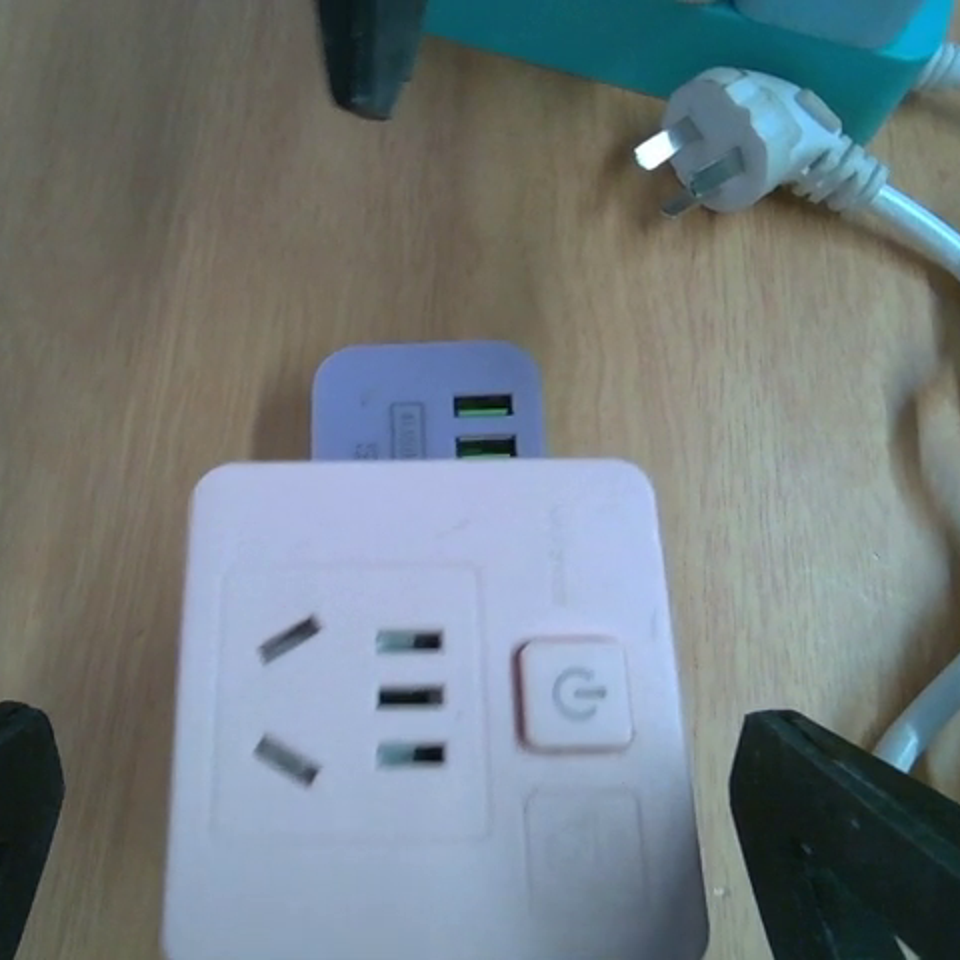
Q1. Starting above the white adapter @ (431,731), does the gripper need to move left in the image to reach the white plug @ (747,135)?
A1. No.

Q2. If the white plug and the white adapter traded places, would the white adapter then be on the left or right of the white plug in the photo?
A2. Right.

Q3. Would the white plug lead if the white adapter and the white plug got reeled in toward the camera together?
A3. No.

